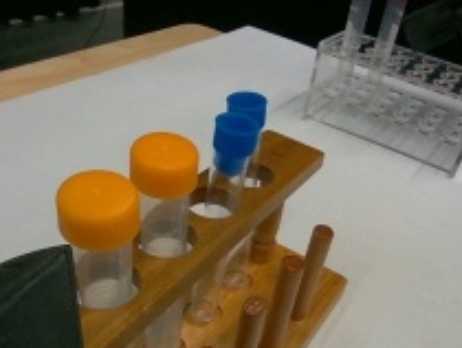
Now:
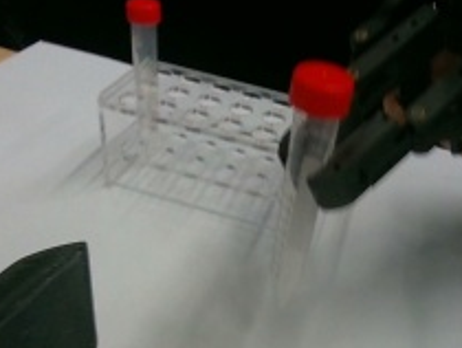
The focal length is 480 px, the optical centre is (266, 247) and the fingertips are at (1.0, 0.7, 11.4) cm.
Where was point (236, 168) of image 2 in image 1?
[415, 111]
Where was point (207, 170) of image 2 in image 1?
[390, 112]
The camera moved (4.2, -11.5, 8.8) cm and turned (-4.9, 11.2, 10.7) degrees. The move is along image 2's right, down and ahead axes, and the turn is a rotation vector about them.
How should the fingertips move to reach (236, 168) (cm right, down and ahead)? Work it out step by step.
Same point in image 1: (415, 111)
Lens distortion: small
Corrected for the turn = (415, 111) rotated by (4.9, -11.2, -10.7) degrees = (289, 54)
Parallax in y = 54 - 168 = -114 px
Pixels from centre = 54 - 247 = -193 px
Depth = (focal length · move down - pixels from centre · move ahead) / parallax = (480 · (-11.5) - (-193) · 8.8) / (-114) = (-5520 - (-1698.4)) / (-114) = -3821.6 / (-114) = 33.5 cm
Right of the camera = (x - centre x) · depth / focal length = (236 - 266) · 33.5 / 480 = -2.1 cm
Down from the camera = (y - centre y) · depth / focal length = (168 - 247) · 33.5 / 480 = -5.5 cm
Offset = (right, down, depth) - fingertips = (-2.1, -5.5, 33.5) - (1.0, 0.7, 11.4) = (-3.1, -6.2, 22.1) cm
If I closed now, would that point be between the fingertips? no
